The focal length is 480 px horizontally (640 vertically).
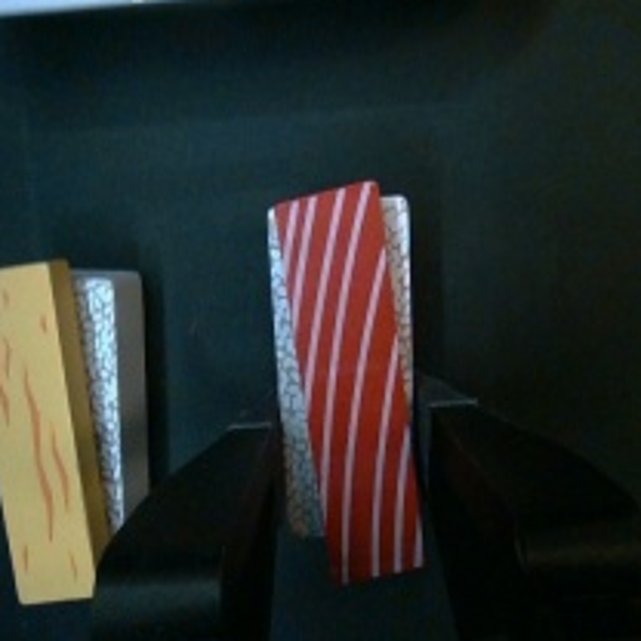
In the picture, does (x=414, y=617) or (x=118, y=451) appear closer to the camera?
(x=118, y=451)

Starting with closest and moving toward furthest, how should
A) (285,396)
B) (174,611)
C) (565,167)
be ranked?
(174,611)
(285,396)
(565,167)

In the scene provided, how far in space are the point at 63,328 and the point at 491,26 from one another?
141mm

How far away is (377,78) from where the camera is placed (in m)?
0.148

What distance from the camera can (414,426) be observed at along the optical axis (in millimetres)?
126

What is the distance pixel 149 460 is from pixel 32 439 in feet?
0.134

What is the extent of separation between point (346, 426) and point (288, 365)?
19mm

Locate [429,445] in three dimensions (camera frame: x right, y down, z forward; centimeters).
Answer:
(2.6, 2.2, 11.4)

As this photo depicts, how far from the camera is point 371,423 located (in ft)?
0.397

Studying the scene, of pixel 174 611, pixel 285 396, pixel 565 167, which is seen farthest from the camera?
pixel 565 167

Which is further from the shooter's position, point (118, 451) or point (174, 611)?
point (118, 451)

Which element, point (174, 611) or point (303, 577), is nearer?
point (174, 611)

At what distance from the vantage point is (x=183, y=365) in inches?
6.39

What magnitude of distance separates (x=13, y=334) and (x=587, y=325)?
171mm

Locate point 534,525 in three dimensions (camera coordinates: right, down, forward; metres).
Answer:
(0.032, 0.023, 0.071)

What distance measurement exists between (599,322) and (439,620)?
95 mm

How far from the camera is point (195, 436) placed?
0.542 feet

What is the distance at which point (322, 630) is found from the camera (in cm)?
17.2

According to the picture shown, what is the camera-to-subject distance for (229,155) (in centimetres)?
15.3

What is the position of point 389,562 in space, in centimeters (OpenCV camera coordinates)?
(1.8, 4.7, 12.4)

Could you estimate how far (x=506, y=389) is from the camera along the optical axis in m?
0.158

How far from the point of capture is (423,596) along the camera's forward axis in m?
0.168

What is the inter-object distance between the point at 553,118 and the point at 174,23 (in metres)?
0.119
